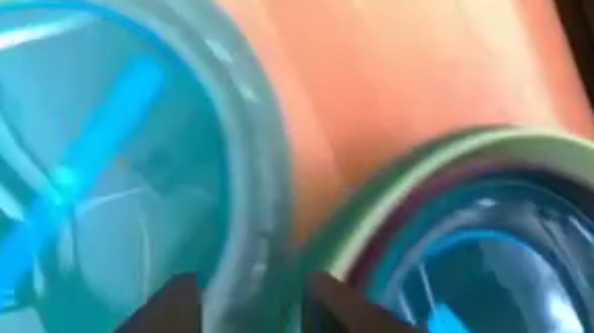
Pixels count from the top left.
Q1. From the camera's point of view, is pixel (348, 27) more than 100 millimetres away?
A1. Yep

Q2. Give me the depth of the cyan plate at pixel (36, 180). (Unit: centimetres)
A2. It's about 20 centimetres away.

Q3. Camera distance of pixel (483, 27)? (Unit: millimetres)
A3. Depth: 327 millimetres.

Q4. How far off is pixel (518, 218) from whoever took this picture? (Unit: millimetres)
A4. Depth: 277 millimetres.

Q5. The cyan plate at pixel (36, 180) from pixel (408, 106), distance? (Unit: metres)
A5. They're about 0.16 metres apart.

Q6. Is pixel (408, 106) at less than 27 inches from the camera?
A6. Yep

